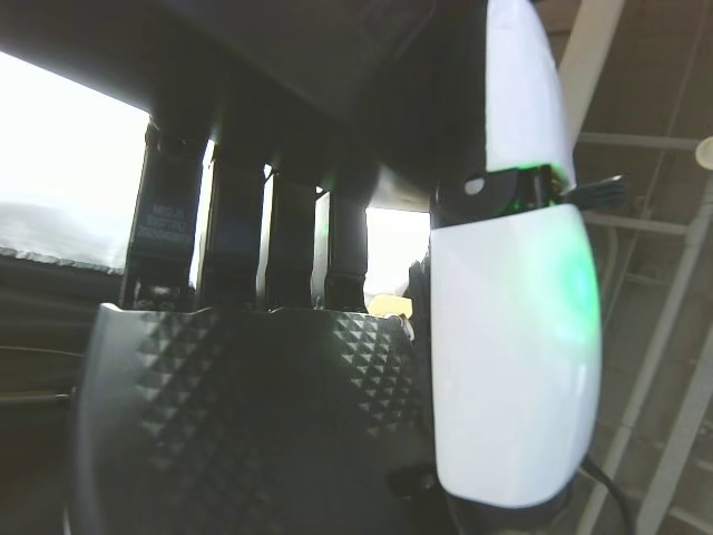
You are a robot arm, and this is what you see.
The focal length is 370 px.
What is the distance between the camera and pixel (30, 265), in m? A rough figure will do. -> Looks like 0.33 m.
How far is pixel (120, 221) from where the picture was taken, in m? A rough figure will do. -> 0.36 m.
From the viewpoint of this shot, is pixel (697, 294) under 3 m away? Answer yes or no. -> Yes
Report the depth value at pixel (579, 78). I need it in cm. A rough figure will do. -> It's roughly 185 cm from the lens.
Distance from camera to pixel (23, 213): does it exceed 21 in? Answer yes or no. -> No
